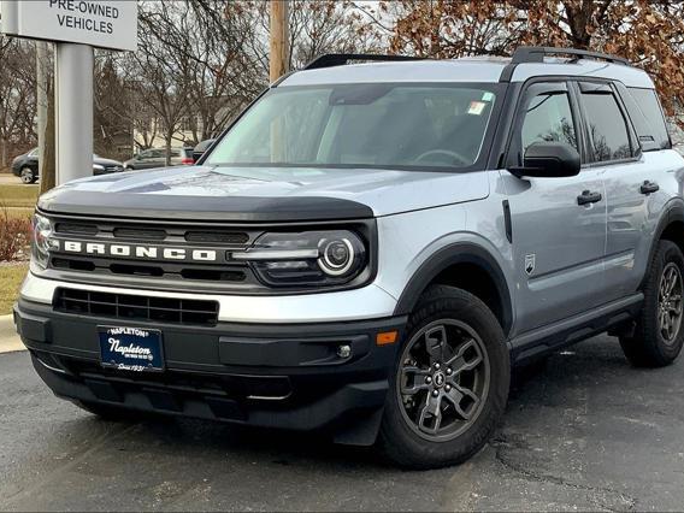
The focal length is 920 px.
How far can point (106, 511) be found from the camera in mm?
3754

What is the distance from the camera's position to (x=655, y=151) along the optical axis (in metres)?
6.54

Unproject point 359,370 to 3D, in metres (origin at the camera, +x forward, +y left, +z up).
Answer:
(3.72, -0.07, -0.46)

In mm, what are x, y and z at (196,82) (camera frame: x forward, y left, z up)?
(23289, 3656, 4385)

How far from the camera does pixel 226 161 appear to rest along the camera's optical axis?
17.7 feet

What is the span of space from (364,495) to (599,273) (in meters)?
2.32

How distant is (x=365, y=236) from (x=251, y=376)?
73cm

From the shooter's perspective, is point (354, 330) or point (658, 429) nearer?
point (354, 330)

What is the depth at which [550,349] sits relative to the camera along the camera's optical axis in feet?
16.8

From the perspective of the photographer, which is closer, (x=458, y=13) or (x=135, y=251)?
(x=135, y=251)

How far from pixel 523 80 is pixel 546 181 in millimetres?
610

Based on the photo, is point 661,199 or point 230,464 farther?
point 661,199

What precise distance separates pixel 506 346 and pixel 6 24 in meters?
5.98

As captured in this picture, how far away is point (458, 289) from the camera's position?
428cm

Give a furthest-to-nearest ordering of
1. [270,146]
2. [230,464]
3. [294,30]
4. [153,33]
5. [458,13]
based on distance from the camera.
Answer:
1. [294,30]
2. [153,33]
3. [458,13]
4. [270,146]
5. [230,464]

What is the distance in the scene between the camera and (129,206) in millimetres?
3900

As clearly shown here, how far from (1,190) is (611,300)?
18.5m

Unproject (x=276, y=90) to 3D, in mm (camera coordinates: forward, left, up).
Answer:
(5850, 416, 1050)

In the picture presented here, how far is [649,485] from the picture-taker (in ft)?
13.4

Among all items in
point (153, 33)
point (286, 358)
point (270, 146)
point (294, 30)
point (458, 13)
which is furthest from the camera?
point (294, 30)

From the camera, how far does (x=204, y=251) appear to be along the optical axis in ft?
12.3

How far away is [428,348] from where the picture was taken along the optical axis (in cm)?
415

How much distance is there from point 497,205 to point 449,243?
531 mm
